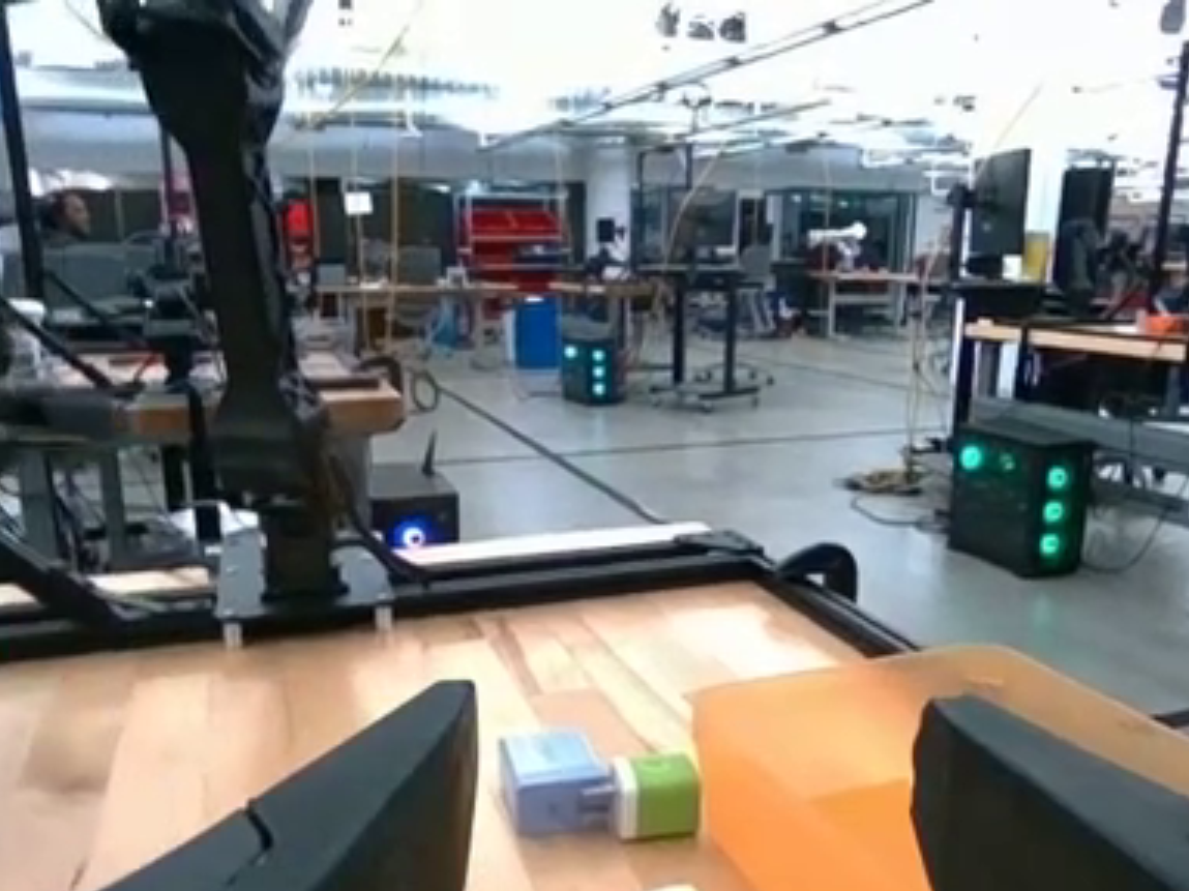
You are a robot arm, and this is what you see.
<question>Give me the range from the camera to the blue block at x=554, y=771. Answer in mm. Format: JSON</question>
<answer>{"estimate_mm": 485}</answer>
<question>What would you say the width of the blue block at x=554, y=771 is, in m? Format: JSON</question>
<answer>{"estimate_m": 0.050}</answer>
